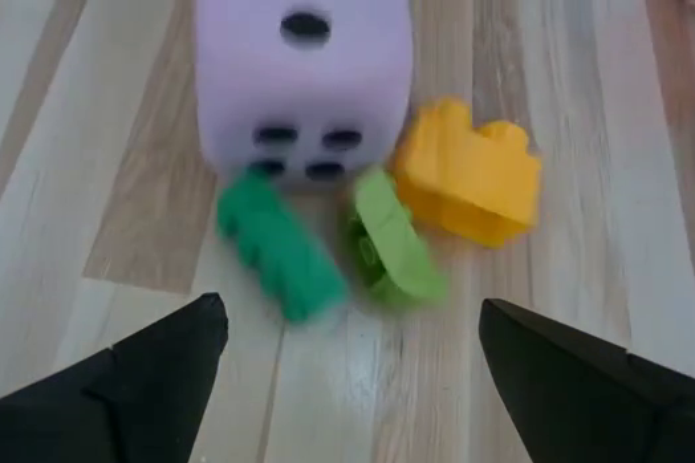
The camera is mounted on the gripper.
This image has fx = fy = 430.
Checking: how far is the yellow block near (464, 170) from my camera right now?
A. 29.5 centimeters
B. 19.7 centimeters

B. 19.7 centimeters

Estimate the vertical offset, in the end effector's frame, from the end-effector axis to the yellow block near (464, 170).

Up: 1.7 centimeters.

How far must I push the gripper forward so the fingertips line up with the die near (305, 64)?
A. 5.8 centimeters
B. 10.4 centimeters
C. 3.2 centimeters
D. 18.6 centimeters

A. 5.8 centimeters

What planar nudge makes the fingers point straight at the die near (305, 64)?
A. left: 1.3 centimeters; up: 6.0 centimeters
B. left: 1.3 centimeters; down: 6.0 centimeters

A. left: 1.3 centimeters; up: 6.0 centimeters

Is the yellow block near (464, 170) right of the gripper or left of it?
A. left
B. right

B. right

